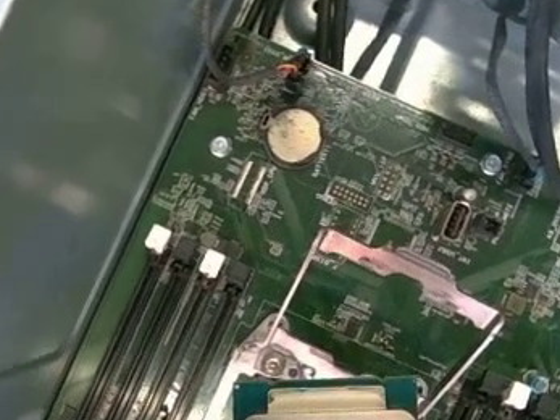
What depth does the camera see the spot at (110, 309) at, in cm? 23.6 cm
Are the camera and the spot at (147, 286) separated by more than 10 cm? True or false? True
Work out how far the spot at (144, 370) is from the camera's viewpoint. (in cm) 23.3 cm
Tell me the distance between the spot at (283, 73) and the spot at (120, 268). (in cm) 9.2 cm
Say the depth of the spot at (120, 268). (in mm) 237 mm
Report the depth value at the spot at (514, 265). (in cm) 23.5 cm
